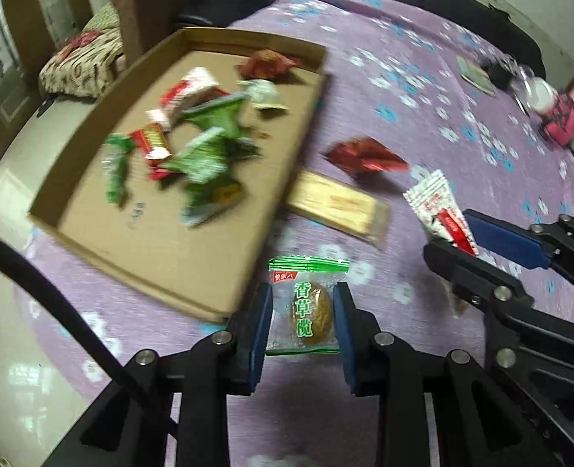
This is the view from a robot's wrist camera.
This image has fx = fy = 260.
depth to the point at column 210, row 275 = 16.9 cm
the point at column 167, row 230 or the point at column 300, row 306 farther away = The point at column 167, row 230
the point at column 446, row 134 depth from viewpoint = 24.6 cm
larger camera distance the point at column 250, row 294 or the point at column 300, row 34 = The point at column 300, row 34
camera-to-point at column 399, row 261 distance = 18.4 cm
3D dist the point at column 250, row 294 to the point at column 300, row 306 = 6.6 cm
